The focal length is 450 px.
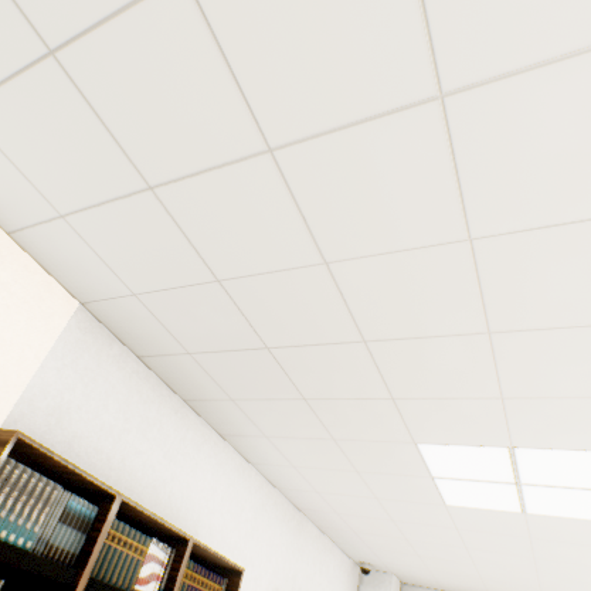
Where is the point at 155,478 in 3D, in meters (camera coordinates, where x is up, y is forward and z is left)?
(-1.12, 2.67, 0.86)

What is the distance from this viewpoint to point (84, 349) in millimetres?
2320

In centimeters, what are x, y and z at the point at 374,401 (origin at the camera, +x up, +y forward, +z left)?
(-57, 246, -41)

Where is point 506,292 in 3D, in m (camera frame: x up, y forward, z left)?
(0.01, 1.69, -0.74)

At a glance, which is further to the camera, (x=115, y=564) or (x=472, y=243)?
(x=115, y=564)

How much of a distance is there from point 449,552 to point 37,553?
377 cm

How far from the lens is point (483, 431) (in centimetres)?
245

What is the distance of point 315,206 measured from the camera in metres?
1.56

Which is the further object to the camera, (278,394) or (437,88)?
(278,394)

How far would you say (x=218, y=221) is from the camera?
169cm

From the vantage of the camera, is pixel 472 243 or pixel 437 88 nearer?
pixel 437 88

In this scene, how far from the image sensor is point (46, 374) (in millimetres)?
2101

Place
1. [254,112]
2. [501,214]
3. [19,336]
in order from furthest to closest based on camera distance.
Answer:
[19,336], [501,214], [254,112]

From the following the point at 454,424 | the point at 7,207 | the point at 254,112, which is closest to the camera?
the point at 254,112

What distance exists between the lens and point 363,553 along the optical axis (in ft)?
16.4

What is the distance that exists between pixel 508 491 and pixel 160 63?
304cm

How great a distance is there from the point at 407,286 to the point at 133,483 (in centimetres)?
191

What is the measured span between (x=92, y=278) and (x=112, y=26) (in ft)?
4.01

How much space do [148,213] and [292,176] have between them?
0.62 metres

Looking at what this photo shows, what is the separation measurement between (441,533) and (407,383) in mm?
2348

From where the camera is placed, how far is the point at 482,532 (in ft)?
11.9

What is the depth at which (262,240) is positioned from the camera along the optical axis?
5.65 ft

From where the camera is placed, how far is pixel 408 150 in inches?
53.0
